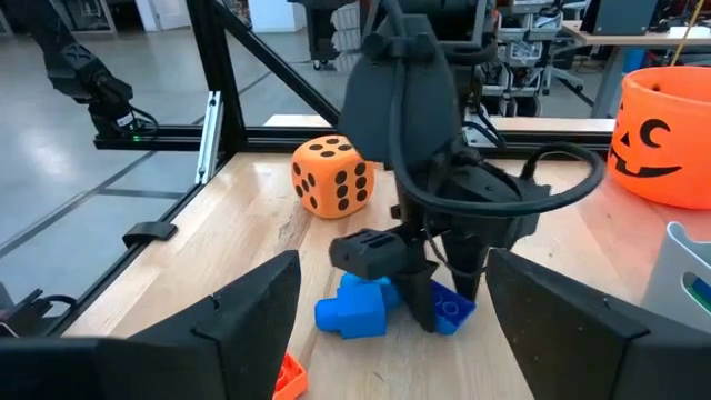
Q1. Say the depth of the point at (509, 41).
(1) 1.83 m
(2) 0.88 m
A1. (1)

Q2. How long would a straight line from the point at (37, 316) to the point at (153, 185) be?
(1) 4.04 m
(2) 2.19 m
A2. (2)

Q3. how far is the point at (492, 113) from the point at (254, 85) in real life
(1) 3.82 m
(2) 6.09 m
(3) 2.39 m
A3. (3)

Q4. camera to the point at (492, 113) distance pls
(1) 2.09 m
(2) 3.50 m
A4. (1)

Q5. How far into the scene is the point at (254, 85), counting from the camera?
(1) 1.48 m
(2) 3.54 m
(3) 2.28 m
A5. (2)

